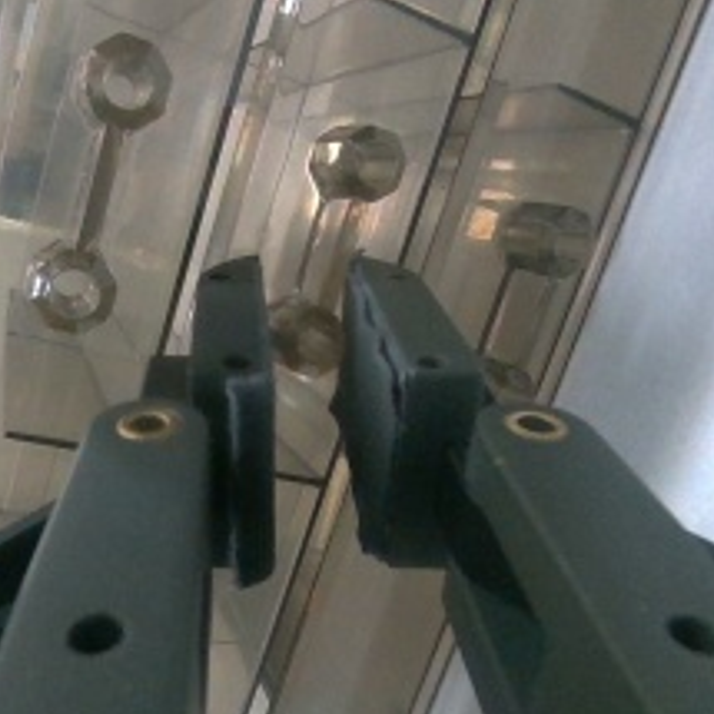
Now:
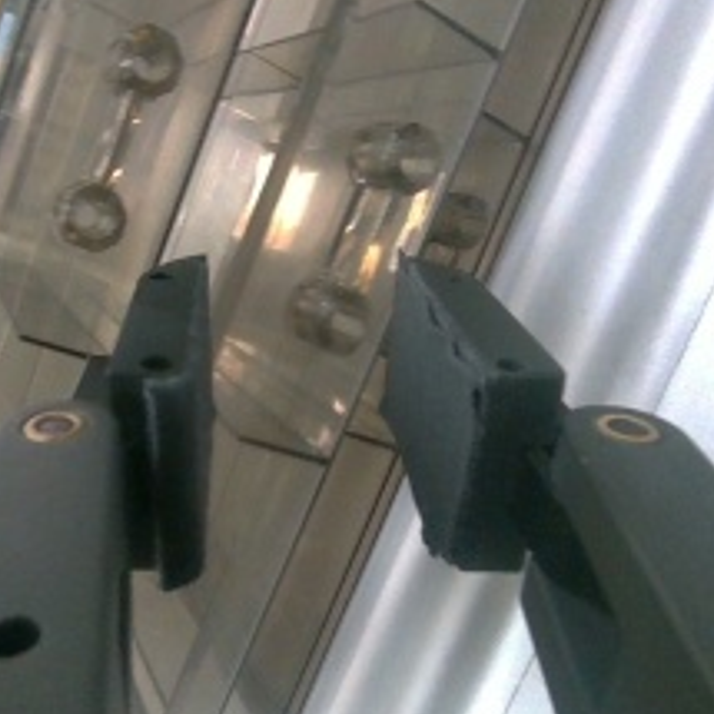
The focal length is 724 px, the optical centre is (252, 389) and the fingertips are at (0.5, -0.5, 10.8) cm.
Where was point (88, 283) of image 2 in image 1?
[79, 363]
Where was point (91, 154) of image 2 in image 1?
[68, 205]
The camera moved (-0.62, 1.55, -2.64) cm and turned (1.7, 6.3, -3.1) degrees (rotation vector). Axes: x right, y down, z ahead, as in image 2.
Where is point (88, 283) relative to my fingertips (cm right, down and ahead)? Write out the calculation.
Match in image 1: (79, 363)
Lens distortion: small
Without the rotation = (79, 363) rotated by (-1.7, -6.3, 3.1) degrees = (-6, 372)
Disparity in x = -6 - 88 = -94 px
Pixels from centre = -6 - 252 = -258 px
Depth = (focal length × move right - pixels from centre × move ahead) / disparity = (724 × (-0.62) - (-258) × (-2.64)) / (-94) = (-448.88 - 681.12) / (-94) = -1130 / (-94) = 12.0 cm
Right of the camera = (x - centre x) × depth / focal length = (88 - 252) × 12.0 / 724 = -2.7 cm
Down from the camera = (y - centre y) × depth / focal length = (283 - 389) × 12.0 / 724 = -1.8 cm
From the fingertips = (right, down, depth) - fingertips = (-2.7, -1.8, 12.0) - (0.5, -0.5, 10.8) = (-3.2, -1.3, 1.2) cm
Would the fingertips close on that exact spot? no
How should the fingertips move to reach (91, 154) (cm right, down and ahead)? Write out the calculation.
Match in image 1: (68, 205)
Lens distortion: small
Without the rotation = (68, 205) rotated by (-1.7, -6.3, 3.1) degrees = (-8, 210)
Disparity in x = -8 - 91 = -99 px
Pixels from centre = -8 - 252 = -260 px
Depth = (focal length × move right - pixels from centre × move ahead) / disparity = (724 × (-0.62) - (-260) × (-2.64)) / (-99) = (-448.88 - 686.4) / (-99) = -1135.28 / (-99) = 11.5 cm
Right of the camera = (x - centre x) × depth / focal length = (91 - 252) × 11.5 / 724 = -2.6 cm
Down from the camera = (y - centre y) × depth / focal length = (154 - 389) × 11.5 / 724 = -3.7 cm
From the fingertips = (right, down, depth) - fingertips = (-2.6, -3.7, 11.5) - (0.5, -0.5, 10.8) = (-3.1, -3.2, 0.7) cm
Would the fingertips close on that exact spot? no
